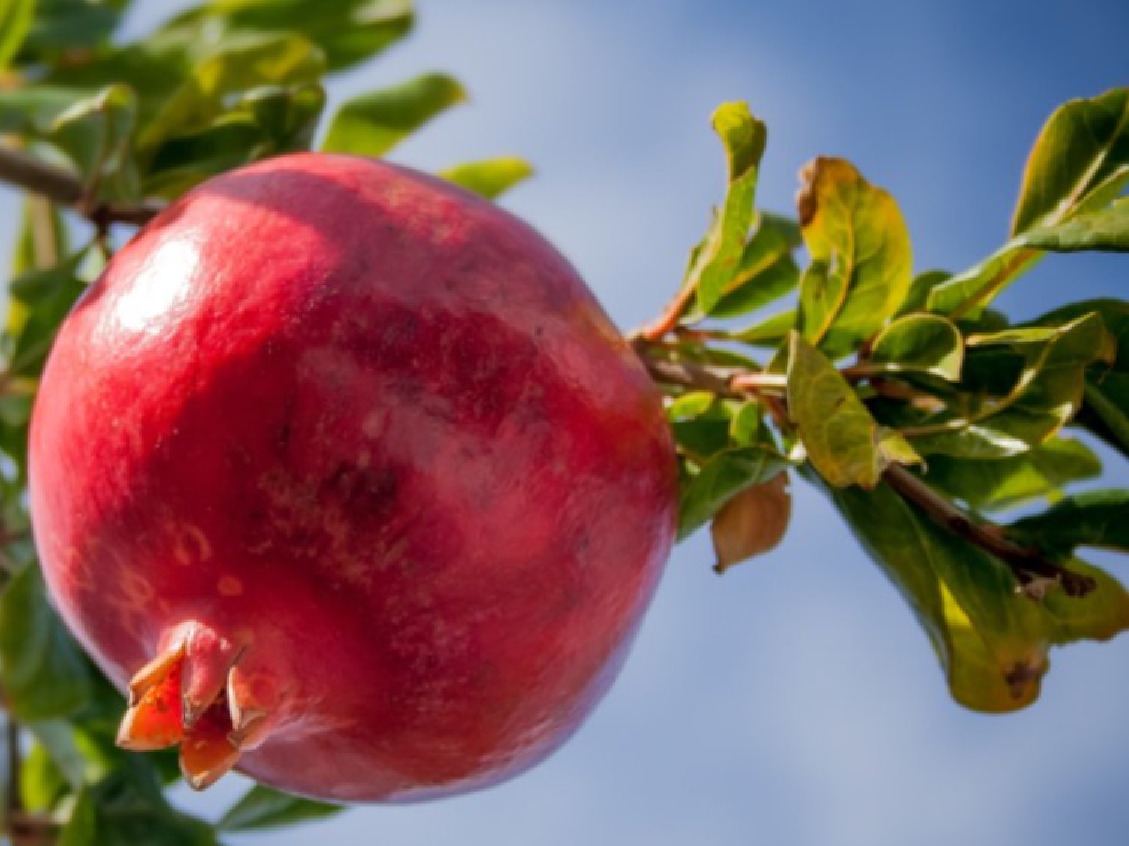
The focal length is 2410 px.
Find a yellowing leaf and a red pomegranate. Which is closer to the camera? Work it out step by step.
Yellowing leaf: pixel (850, 256), depth ~ 33.3 cm
Red pomegranate: pixel (349, 482), depth ~ 28.5 cm
Compare the depths: 28.5 < 33.3
Closer to the camera: red pomegranate
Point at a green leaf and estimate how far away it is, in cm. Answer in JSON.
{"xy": [975, 603], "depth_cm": 33.3}
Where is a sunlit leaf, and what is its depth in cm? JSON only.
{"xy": [733, 205], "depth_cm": 33.7}
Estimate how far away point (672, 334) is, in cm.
35.6
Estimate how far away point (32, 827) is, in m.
0.45
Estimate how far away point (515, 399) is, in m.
0.29
